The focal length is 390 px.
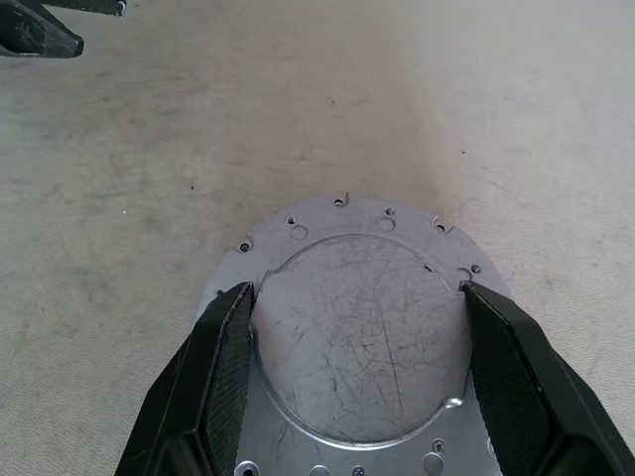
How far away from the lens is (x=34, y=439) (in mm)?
111

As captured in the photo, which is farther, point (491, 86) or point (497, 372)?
point (491, 86)

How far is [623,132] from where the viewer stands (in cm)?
17.9

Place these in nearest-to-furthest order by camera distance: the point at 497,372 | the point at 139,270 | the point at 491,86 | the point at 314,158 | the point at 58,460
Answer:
1. the point at 497,372
2. the point at 58,460
3. the point at 139,270
4. the point at 314,158
5. the point at 491,86

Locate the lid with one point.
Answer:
(356, 337)

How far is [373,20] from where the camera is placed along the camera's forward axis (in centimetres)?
20.8

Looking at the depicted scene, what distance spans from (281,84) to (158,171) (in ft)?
0.23

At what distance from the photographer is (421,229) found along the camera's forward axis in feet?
0.37

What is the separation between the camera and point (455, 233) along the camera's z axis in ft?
0.37

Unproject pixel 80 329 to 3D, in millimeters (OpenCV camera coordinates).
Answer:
(-75, 31, 126)

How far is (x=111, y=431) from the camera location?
0.11 m

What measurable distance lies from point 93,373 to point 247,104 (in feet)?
0.40

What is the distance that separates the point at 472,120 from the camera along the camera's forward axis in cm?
17.8

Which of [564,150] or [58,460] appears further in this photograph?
[564,150]

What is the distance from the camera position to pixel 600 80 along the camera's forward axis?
195mm

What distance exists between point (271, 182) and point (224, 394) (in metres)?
0.10

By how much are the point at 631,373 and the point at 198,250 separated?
152 mm

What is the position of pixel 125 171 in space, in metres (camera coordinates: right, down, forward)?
(-0.074, -0.026, 0.156)
